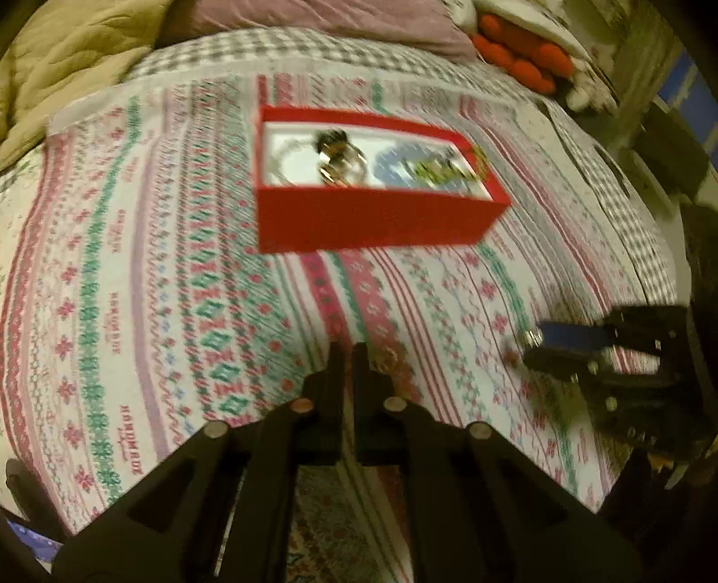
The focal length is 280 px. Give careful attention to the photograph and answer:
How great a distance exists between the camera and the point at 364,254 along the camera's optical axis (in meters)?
0.186

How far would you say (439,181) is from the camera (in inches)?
7.09

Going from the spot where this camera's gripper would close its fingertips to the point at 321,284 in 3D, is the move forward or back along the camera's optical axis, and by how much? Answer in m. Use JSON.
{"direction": "forward", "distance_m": 0.037}

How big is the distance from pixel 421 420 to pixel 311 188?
112mm

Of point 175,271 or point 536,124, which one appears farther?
point 536,124

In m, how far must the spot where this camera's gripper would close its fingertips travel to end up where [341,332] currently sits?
0.028

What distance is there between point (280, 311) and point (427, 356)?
9.3 centimetres

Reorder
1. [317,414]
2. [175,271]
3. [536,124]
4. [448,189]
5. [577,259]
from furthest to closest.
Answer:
[536,124] > [577,259] > [448,189] > [175,271] > [317,414]

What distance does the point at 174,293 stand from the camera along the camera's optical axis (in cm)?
13.9

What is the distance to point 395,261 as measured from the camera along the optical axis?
18.9cm

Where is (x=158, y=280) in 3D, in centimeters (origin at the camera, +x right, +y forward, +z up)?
(-11.6, 14.0, 0.2)

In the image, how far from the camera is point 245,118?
0.817ft

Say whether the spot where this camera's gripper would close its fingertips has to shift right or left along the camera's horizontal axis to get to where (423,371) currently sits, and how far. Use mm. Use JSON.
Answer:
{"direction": "right", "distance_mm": 46}

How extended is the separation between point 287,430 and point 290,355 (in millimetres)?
74

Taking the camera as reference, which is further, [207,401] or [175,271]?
[175,271]

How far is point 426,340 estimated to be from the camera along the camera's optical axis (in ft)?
0.545

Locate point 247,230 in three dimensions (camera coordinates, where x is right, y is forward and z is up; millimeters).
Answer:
(-67, 175, 35)

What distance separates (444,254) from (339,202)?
104 mm

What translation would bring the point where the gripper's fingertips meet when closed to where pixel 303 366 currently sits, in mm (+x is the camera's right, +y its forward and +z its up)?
(-24, 12, -10)

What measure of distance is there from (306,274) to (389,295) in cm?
5.4

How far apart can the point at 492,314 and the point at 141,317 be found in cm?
23.8

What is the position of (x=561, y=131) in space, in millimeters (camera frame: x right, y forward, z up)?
(464, 396, 328)

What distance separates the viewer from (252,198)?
190mm

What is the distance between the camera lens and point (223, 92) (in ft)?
0.782

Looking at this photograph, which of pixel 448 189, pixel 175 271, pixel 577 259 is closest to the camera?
pixel 175 271

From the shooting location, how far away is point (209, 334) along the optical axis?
13.5 centimetres

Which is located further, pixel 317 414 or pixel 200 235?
pixel 200 235
